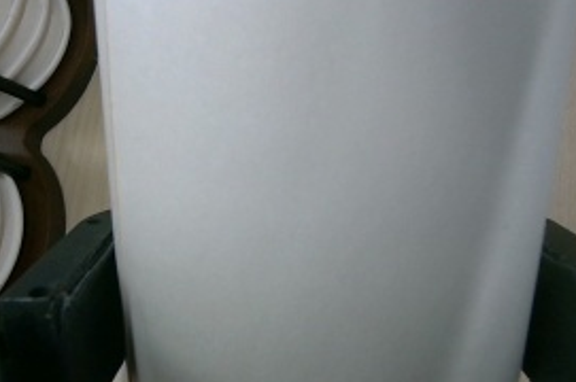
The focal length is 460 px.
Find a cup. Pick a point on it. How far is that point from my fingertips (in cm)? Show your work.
Where the fingertips would meet: pixel (311, 228), depth ~ 11.4 cm
Cup: pixel (332, 155), depth ~ 5.8 cm
Forward = object depth - fingertip depth = 5.8 - 11.4 = -5.6 cm
Right of the fingertips ~ -0.2 cm
Down from the fingertips ~ -1.3 cm
Distance = sqrt(forward**2 + right**2 + down**2) = sqrt((-5.6)**2 + (-0.2)**2 + (-1.3)**2) = 5.8 cm
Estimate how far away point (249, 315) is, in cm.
6.5
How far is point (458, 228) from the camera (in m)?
0.062
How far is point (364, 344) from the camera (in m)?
0.065
